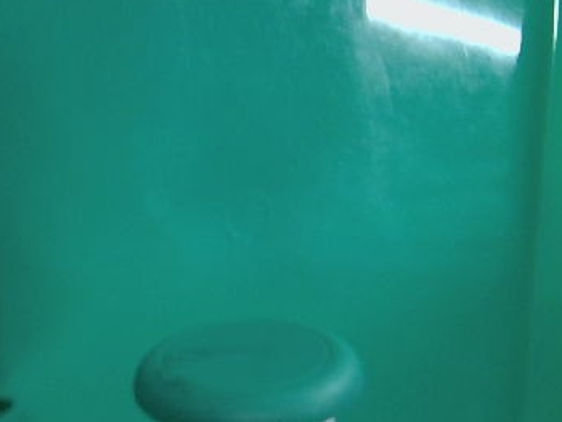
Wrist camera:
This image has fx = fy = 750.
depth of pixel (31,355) 208 mm, roughly.
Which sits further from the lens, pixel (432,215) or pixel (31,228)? Pixel (432,215).
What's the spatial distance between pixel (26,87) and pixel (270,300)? About 99 mm apart.
